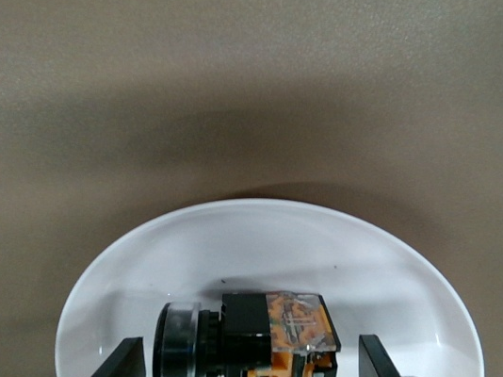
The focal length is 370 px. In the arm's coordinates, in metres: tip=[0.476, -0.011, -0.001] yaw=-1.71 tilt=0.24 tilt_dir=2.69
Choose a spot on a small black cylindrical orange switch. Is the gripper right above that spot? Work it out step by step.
Small black cylindrical orange switch: pixel (251, 347)
Where the gripper would land: (251, 342)
Gap right in the picture ≈ 0.004 m
Gap up in the picture ≈ 0.022 m
Picture right, in the arm's axes = (cos(yaw), sin(yaw)) = (cos(-1.71), sin(-1.71)) = (-0.139, -0.990)
Picture up, in the arm's axes = (-sin(yaw), cos(yaw)) = (0.990, -0.139)
Move = gap right × picture right + gap up × picture up = 0.004 × (-0.139, -0.990) + 0.022 × (0.990, -0.139) = (0.021, -0.007) m
New position = tip + move = (0.476, -0.011) + (0.021, -0.007) = (0.497, -0.018) m
Distance to move = √(0.021² + (-0.007)²) = 0.022 m
Lined up (within 0.02 m)? 0.022 ≥ 0.02, so no
